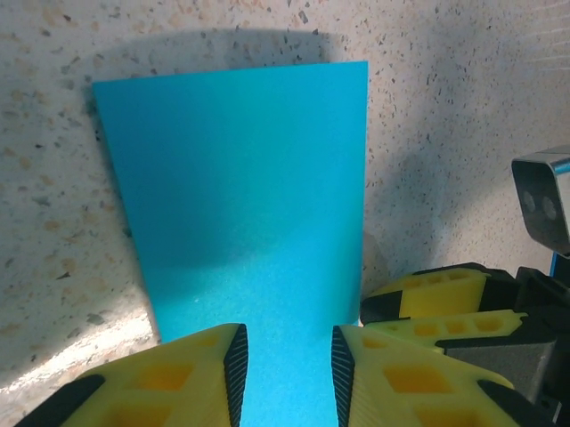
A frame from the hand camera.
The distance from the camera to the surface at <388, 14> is 0.161 meters.
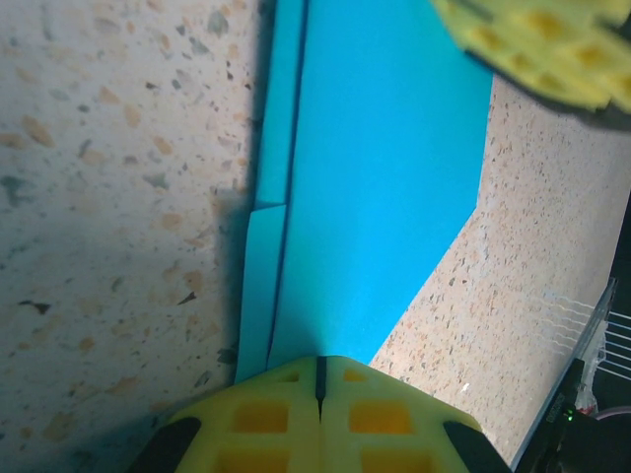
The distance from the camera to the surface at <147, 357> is 0.063 meters.
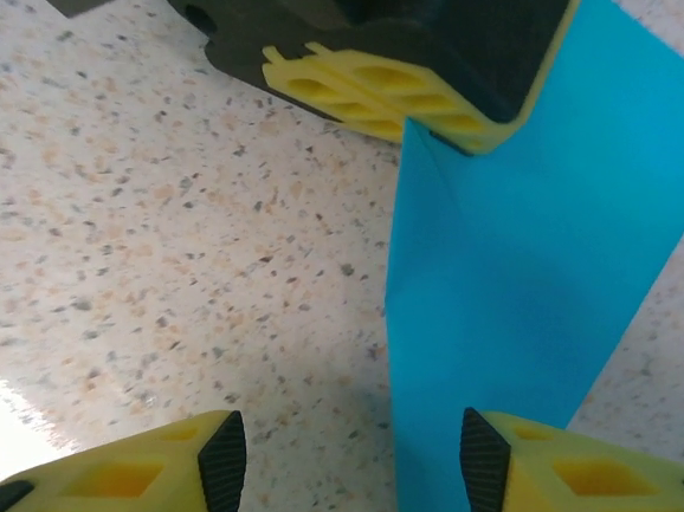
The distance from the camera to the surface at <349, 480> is 0.122 meters.
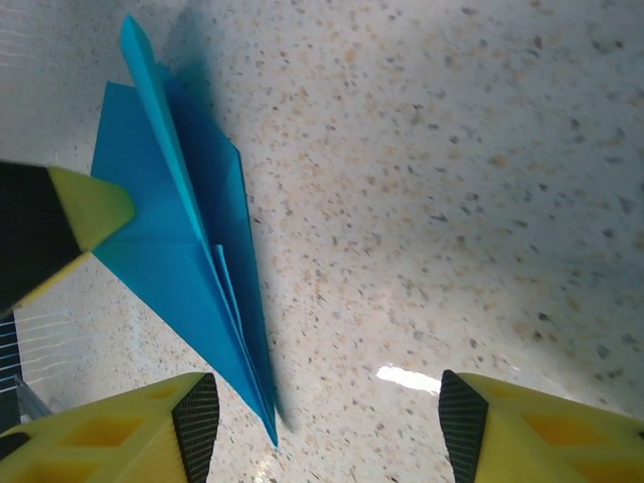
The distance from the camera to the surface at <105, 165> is 0.192 meters.
